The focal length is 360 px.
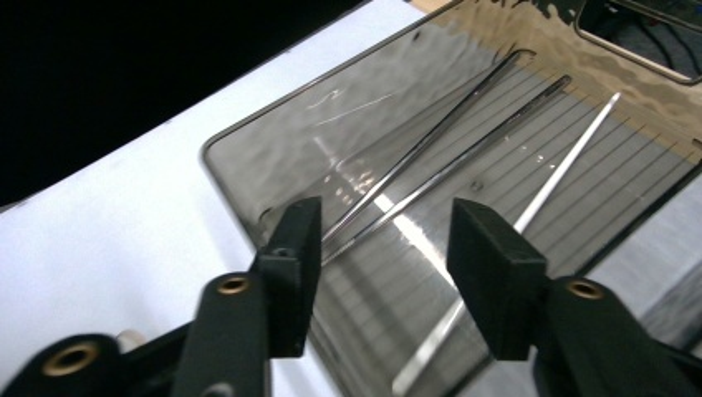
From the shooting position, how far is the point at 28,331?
0.226 m

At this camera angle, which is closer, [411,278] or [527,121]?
[411,278]

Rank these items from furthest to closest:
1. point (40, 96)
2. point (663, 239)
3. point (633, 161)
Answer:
point (40, 96) → point (633, 161) → point (663, 239)

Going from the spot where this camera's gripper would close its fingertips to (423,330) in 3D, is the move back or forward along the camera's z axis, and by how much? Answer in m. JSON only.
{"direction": "forward", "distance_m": 0.081}

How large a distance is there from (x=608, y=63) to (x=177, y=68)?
0.354m

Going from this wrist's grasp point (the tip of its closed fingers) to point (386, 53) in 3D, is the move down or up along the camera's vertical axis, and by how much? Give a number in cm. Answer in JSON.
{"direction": "up", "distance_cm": 9.2}

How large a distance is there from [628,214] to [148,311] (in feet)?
0.968

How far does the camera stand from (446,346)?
187 millimetres

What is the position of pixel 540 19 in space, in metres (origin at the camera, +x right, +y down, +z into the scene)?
(0.142, -0.134, 0.266)

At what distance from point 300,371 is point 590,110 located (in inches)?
10.04

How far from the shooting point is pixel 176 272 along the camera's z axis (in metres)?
0.234

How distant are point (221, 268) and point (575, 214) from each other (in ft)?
0.724

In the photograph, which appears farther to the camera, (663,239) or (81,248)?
(81,248)

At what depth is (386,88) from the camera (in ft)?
0.763

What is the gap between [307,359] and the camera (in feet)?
0.641

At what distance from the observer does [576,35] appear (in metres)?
0.254

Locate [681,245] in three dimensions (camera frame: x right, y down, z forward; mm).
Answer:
(181, 26, 196)

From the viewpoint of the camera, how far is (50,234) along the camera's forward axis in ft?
0.865

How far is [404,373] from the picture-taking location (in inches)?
7.23

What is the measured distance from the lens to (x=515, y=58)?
0.285m

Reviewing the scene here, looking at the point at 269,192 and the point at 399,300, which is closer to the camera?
the point at 399,300

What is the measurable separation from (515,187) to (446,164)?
0.151 feet

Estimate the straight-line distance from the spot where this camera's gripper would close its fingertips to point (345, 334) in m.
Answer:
0.110

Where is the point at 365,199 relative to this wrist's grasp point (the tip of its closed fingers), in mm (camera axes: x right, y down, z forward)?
(1, -6, 127)

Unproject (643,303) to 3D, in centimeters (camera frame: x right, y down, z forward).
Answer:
(15.1, 5.4, 18.4)

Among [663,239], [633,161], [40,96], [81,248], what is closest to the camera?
[663,239]

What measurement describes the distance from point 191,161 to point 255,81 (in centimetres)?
9.2
